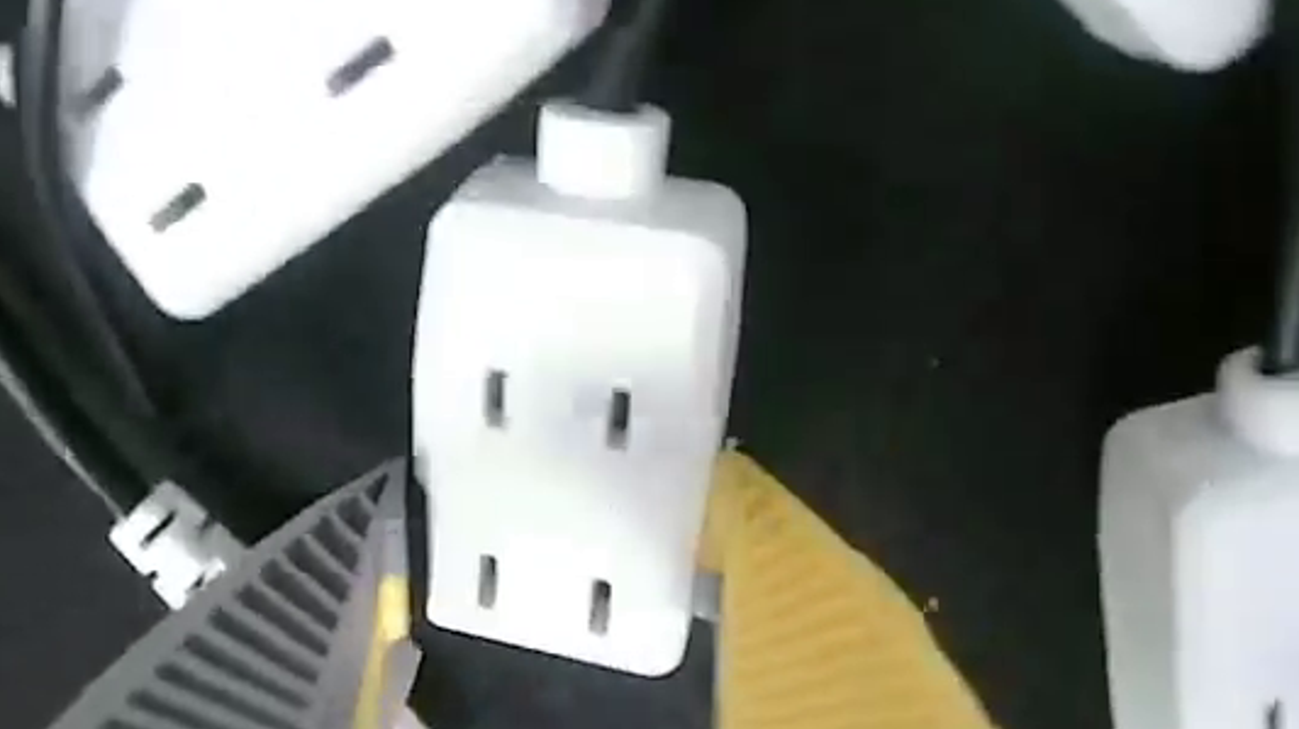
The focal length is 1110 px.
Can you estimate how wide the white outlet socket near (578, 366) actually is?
1.2in.
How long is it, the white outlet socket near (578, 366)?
2.2in.
